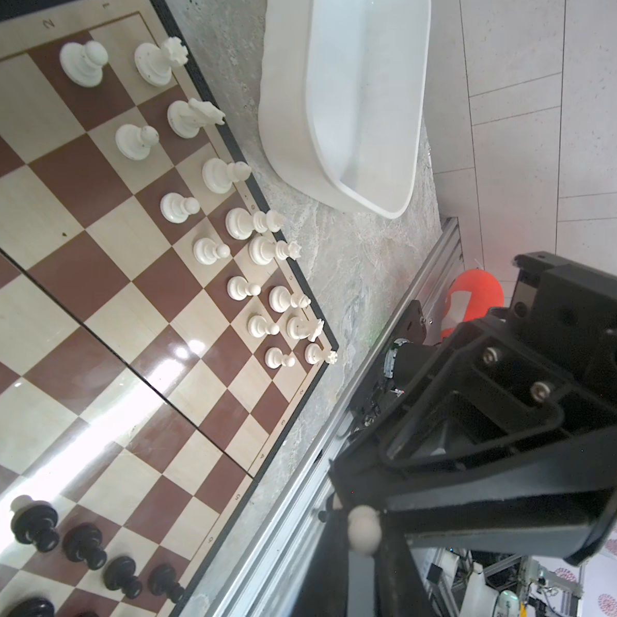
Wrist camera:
To bring the white pawn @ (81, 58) and the gripper together by moving only the white pawn, which way should it go in the camera view: left or right? right
Would the NumPy slice img[:, img.shape[1] // 2:] include the part of the board @ (70, 364)? no
